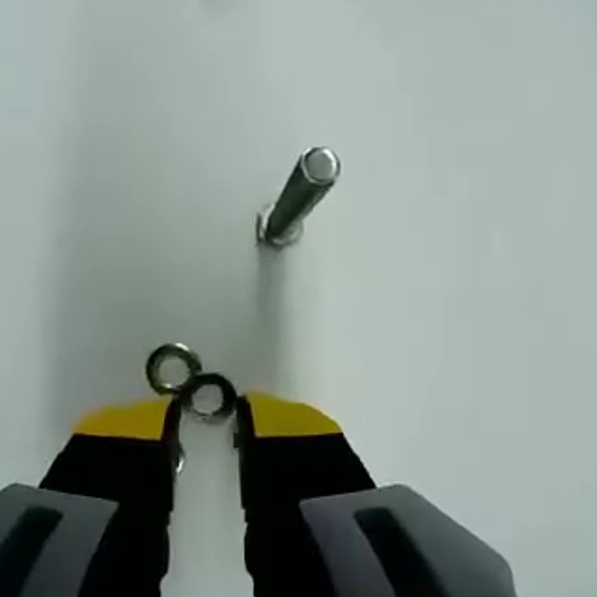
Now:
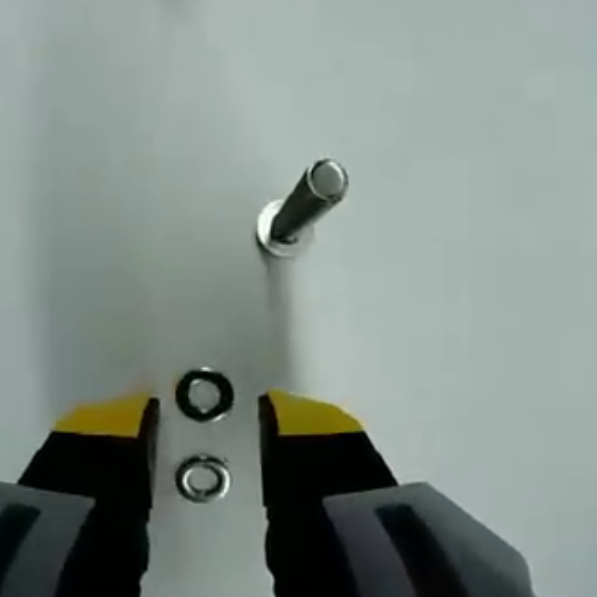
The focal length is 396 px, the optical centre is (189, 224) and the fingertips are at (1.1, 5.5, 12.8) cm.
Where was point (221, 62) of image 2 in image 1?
[249, 57]
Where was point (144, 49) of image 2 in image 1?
[178, 36]
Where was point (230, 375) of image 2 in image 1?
[207, 358]
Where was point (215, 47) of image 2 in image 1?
[246, 43]
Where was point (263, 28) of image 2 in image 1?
[295, 32]
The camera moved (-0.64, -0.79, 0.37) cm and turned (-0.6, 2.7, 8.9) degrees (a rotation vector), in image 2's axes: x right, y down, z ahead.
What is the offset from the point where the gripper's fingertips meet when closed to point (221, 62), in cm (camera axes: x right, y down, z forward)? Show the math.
Match in image 1: (249, 57)
Lens distortion: large, but it mostly cancels out here
Without the rotation = (249, 57) rotated by (0.6, -2.7, -8.9) degrees = (204, 47)
Disparity in x = 204 - 221 = -17 px
Pixels from centre = 204 - 189 = 15 px
Depth = (focal length * move right - pixels from centre * move ahead) / disparity = (396 * (-0.64) - 15 * 0.37) / (-17) = (-253.44 - 5.55) / (-17) = -258.99 / (-17) = 15.2 cm
Right of the camera: about 1.3 cm
Down from the camera: about -6.6 cm
Offset = (right, down, depth) - fingertips = (1.3, -6.6, 15.2) - (1.1, 5.5, 12.8) = (0.2, -12.1, 2.4) cm
Would closing now pinch that exact spot? no
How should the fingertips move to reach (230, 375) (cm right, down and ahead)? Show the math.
Match in image 1: (207, 358)
Lens distortion: too large to triangulate
Estimated depth: about 12.8 cm
Right of the camera: about 1.4 cm
Down from the camera: about 5.2 cm
Offset = (right, down, depth) - fingertips = (1.4, 5.2, 12.8) - (1.1, 5.5, 12.8) = (0.3, -0.3, 0.0) cm
Would closing now pinch that exact spot? yes
